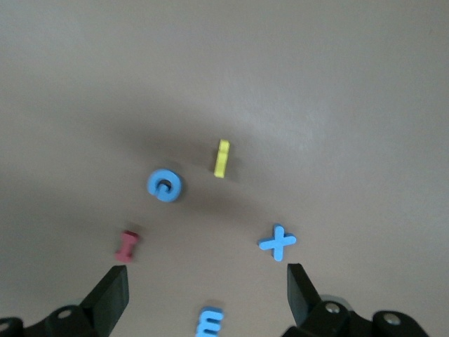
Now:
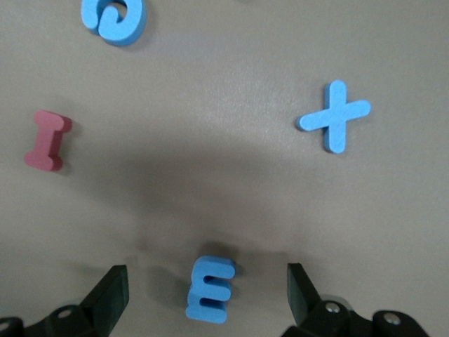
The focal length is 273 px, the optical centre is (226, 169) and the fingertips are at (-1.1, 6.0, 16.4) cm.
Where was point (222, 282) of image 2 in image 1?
[216, 322]
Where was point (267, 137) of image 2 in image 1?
[242, 249]
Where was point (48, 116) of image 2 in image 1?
[128, 236]
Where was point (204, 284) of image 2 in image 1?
[206, 322]
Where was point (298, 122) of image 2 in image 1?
[258, 244]
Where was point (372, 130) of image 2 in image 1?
[297, 249]
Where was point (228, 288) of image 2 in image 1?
[219, 324]
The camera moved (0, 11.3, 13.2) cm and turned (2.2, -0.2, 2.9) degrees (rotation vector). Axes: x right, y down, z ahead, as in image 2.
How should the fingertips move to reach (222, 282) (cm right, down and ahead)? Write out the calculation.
In image 1: (216, 322)
Lens distortion: small
Without the rotation = (216, 322) rotated by (-2.2, 0.2, -2.9) degrees = (225, 336)
Shift in y = 336 − 282 = 54 px
Pixels from centre = 336 − 169 = 167 px
Depth = (focal length × move down − pixels from centre × move ahead) / shift = (273 × 11.3 − 167 × 13.2) / 54 = (3084.9 − 2204.4) / 54 = 880.5 / 54 = 16.3 cm
Right of the camera = (x − centre x) × depth / focal length = (222 − 226) × 16.3 / 273 = -0.2 cm
Down from the camera = (y − centre y) × depth / focal length = (282 − 169) × 16.3 / 273 = 6.7 cm
Offset = (right, down, depth) − fingertips = (-0.2, 6.7, 16.3) − (-1.1, 6.0, 16.4) = (0.9, 0.7, -0.1) cm
Between the fingers? yes
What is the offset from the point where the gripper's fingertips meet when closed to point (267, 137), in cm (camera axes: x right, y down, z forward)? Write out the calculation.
In image 1: (242, 249)
Lens distortion: small
Without the rotation = (242, 249) rotated by (-2.2, 0.2, -2.9) degrees = (247, 260)
Shift in y = 260 − 137 = 123 px
Pixels from centre = 260 − 169 = 91 px
Depth = (focal length × move down − pixels from centre × move ahead) / shift = (273 × 11.3 − 91 × 13.2) / 123 = (3084.9 − 1201.2) / 123 = 1883.7 / 123 = 15.3 cm
Right of the camera = (x − centre x) × depth / focal length = (267 − 226) × 15.3 / 273 = 2.3 cm
Down from the camera = (y − centre y) × depth / focal length = (137 − 169) × 15.3 / 273 = -1.8 cm
Offset = (right, down, depth) − fingertips = (2.3, -1.8, 15.3) − (-1.1, 6.0, 16.4) = (3.4, -7.8, -1.1) cm
Between the fingers? no
